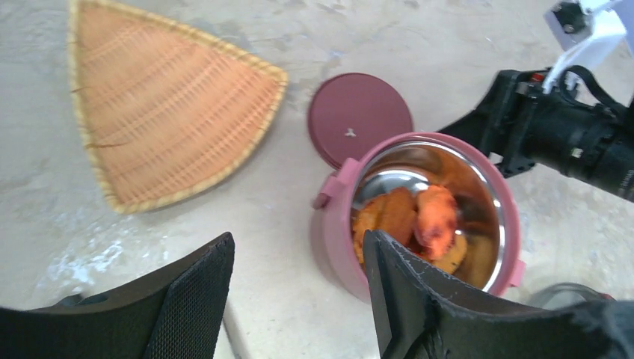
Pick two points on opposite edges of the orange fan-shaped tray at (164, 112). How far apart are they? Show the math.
True size ≈ 21.6 cm
Opposite edges: (119, 212), (185, 25)
Size in pixels = √((185 - 119)² + (212 - 25)²) = 198 px
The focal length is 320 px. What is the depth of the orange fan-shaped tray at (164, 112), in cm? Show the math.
Depth = focal length · true size / size in pixels = 320 · 21.6 / 198 = 34.9 cm
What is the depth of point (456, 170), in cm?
28.2
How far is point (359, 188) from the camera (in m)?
0.272
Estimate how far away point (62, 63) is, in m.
0.365
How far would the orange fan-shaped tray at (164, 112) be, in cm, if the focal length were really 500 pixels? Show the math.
Depth = focal length · true size / size in pixels = 500 · 21.6 / 198 = 54.5 cm
